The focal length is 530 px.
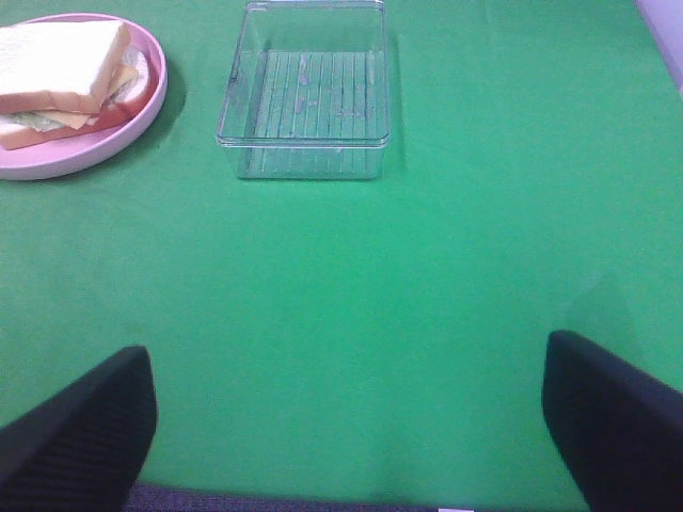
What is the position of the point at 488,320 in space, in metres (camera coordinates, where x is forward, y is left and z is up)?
(0.365, -0.100, -0.057)

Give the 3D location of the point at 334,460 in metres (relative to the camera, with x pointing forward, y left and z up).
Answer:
(0.316, 0.004, -0.131)

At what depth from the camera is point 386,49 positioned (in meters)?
0.52

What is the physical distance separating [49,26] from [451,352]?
449mm

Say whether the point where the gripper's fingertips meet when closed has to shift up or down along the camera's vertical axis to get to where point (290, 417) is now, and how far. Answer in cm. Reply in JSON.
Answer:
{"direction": "down", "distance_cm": 8.0}

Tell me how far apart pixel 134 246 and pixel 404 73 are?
0.30 m

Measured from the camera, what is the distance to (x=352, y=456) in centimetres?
31.7

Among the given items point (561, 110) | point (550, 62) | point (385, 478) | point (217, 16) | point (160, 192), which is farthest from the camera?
point (217, 16)

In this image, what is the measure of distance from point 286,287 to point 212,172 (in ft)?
0.43

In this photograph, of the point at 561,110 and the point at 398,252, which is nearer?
the point at 398,252

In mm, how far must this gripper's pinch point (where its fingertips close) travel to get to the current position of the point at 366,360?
236

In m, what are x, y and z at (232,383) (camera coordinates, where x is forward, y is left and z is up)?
(0.343, 0.070, -0.094)

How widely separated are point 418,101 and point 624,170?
184 millimetres

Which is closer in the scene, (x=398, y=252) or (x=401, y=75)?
(x=398, y=252)

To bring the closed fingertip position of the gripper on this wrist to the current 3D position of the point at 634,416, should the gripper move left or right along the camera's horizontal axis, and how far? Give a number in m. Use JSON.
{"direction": "right", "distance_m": 0.047}

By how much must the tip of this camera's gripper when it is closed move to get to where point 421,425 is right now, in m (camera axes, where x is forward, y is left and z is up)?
(0.206, -0.048, -0.083)

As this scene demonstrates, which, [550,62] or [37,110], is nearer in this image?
[37,110]

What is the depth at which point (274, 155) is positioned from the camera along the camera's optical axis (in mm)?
423

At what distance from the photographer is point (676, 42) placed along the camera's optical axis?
1.791 feet

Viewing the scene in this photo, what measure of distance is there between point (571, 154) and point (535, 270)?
12.7 centimetres

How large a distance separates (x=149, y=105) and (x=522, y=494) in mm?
402

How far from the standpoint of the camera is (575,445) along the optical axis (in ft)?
0.35

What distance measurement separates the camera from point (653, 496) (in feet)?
0.27

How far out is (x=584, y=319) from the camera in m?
0.36

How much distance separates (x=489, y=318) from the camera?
1.200 ft

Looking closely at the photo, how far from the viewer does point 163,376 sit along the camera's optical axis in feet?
1.14

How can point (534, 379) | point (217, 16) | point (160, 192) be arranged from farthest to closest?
1. point (217, 16)
2. point (160, 192)
3. point (534, 379)
